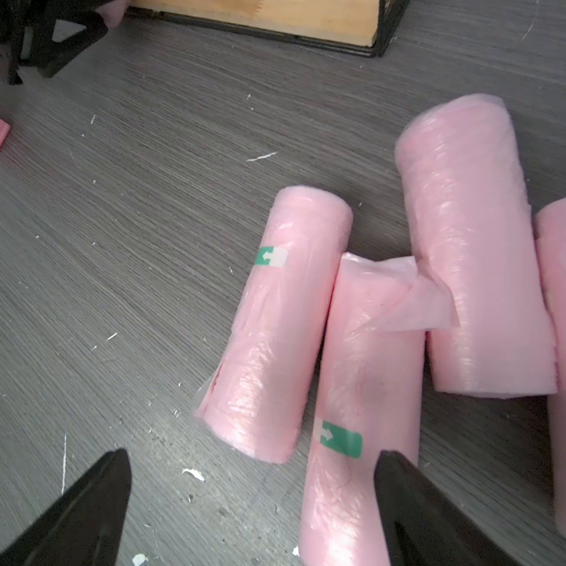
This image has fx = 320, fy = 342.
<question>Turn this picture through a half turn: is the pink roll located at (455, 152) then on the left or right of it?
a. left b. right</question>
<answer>a.</answer>
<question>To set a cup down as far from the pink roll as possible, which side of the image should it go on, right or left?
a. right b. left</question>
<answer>b.</answer>
